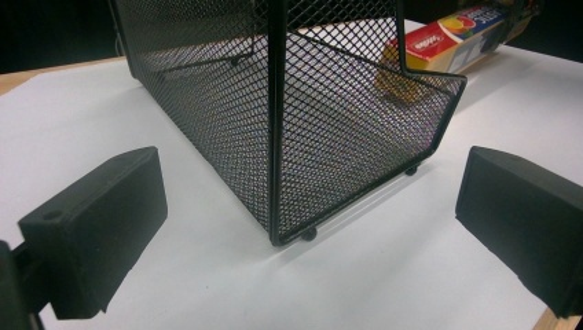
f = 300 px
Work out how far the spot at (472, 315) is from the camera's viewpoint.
The depth is 16.0 centimetres.
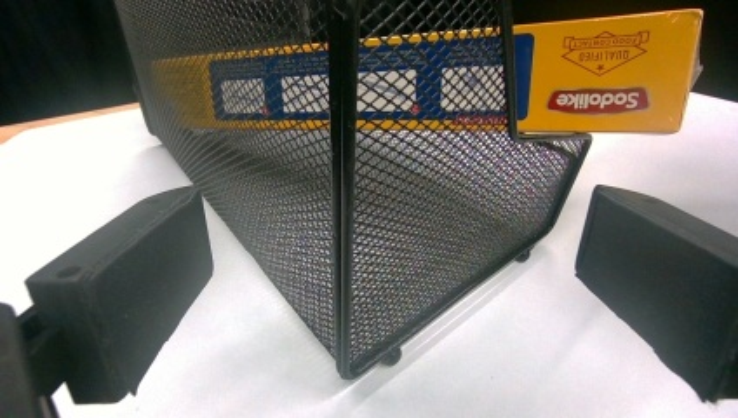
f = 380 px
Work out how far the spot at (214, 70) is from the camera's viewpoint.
The depth is 15.6 centimetres.
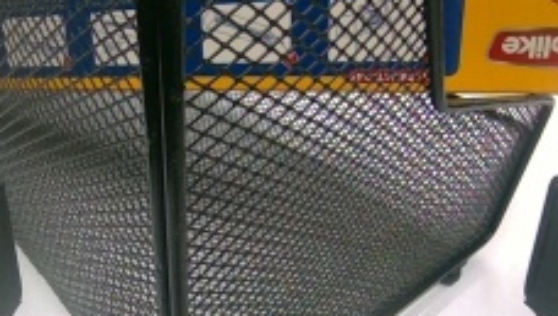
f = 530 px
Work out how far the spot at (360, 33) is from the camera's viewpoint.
The depth is 11.0 centimetres.
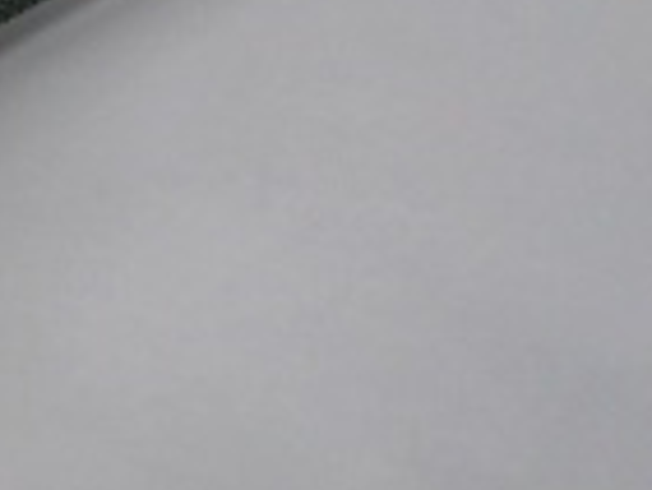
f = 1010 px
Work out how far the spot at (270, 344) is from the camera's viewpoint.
The depth is 24.3 centimetres.
